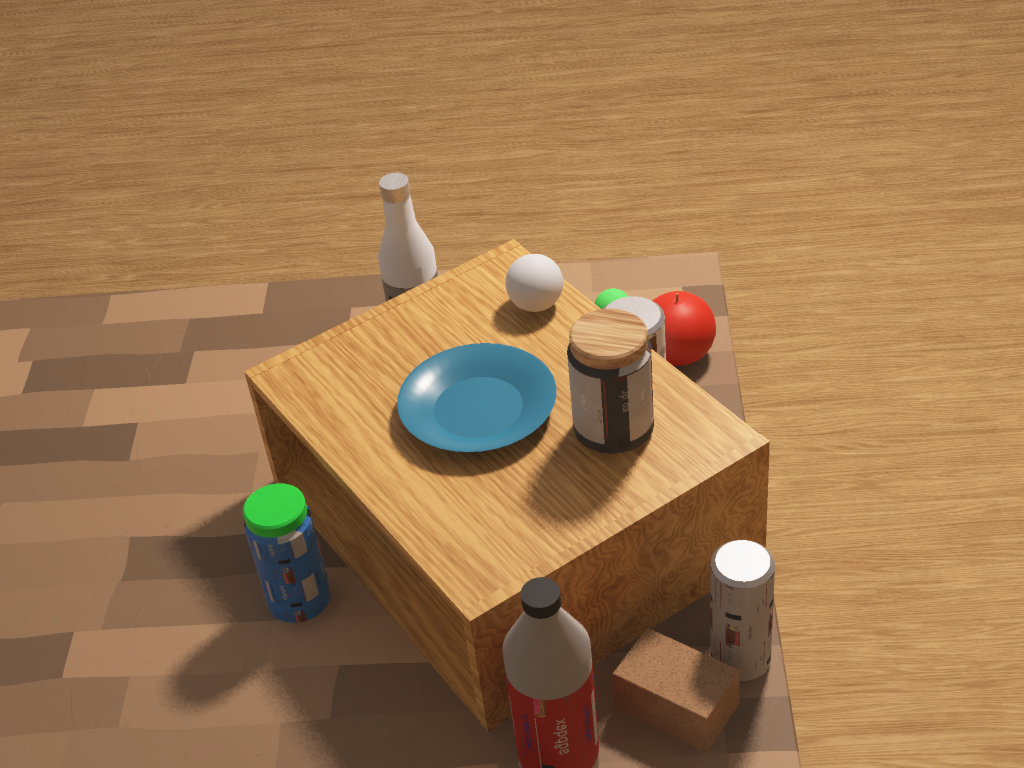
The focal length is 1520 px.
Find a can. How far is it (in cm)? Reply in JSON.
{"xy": [742, 607], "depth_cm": 126.7}
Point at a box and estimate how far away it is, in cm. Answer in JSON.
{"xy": [676, 689], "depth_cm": 128.0}
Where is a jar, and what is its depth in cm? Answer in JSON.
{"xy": [611, 380], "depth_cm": 128.2}
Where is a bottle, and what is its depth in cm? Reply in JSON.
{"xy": [551, 683], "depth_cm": 117.1}
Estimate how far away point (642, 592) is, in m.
1.350
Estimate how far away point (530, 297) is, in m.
1.469
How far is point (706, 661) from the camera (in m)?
1.298
